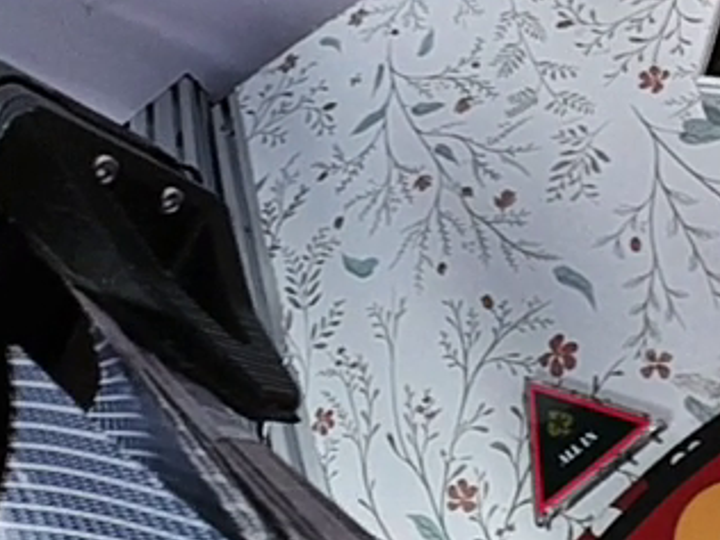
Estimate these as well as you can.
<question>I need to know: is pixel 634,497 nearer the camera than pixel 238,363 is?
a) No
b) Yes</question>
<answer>a</answer>
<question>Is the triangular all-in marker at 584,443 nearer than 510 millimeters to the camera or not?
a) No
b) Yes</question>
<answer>b</answer>
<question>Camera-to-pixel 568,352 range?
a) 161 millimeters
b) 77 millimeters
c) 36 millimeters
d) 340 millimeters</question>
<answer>d</answer>
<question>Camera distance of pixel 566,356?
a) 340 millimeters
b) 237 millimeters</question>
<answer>a</answer>
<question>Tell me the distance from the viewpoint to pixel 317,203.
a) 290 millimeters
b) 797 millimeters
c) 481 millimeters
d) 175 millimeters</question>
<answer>c</answer>
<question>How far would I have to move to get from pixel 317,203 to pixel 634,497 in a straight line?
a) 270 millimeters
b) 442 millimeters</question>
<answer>a</answer>
